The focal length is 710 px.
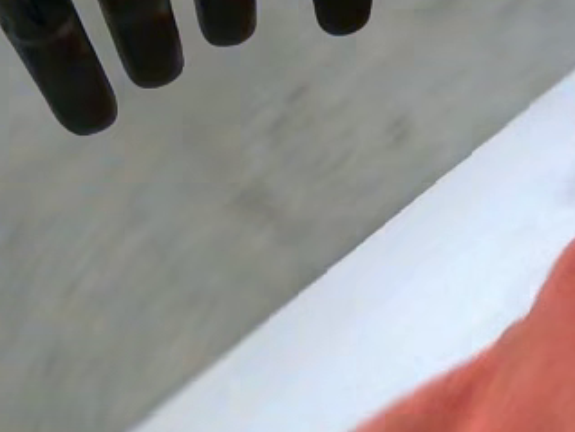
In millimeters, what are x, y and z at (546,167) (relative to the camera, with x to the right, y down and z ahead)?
(228, -43, 609)

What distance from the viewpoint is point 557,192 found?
0.545 m

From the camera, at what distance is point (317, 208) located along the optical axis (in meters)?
0.746

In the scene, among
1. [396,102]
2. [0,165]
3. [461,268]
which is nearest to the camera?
[461,268]

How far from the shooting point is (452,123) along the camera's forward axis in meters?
0.799

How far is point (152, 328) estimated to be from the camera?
2.266 ft

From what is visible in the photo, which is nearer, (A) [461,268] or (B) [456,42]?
(A) [461,268]

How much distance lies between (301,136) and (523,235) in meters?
0.293

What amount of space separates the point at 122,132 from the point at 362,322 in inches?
11.49

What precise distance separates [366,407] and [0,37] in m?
0.454

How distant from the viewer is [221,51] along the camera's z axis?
2.335 ft

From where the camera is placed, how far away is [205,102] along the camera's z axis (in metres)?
0.707

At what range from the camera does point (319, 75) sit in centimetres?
74.6

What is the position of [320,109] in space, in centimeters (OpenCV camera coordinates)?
(3.6, -10.9, 74.7)

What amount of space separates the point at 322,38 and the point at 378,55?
0.065 metres

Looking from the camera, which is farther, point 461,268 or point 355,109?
point 355,109

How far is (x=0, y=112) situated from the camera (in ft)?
2.130

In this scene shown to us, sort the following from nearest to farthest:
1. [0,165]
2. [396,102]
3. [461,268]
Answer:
[461,268] < [0,165] < [396,102]

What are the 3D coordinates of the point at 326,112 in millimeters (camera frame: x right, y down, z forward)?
(42, -106, 748)

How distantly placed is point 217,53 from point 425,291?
32.5cm

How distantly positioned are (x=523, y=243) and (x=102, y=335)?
1.298 ft

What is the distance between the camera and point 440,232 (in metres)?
0.633
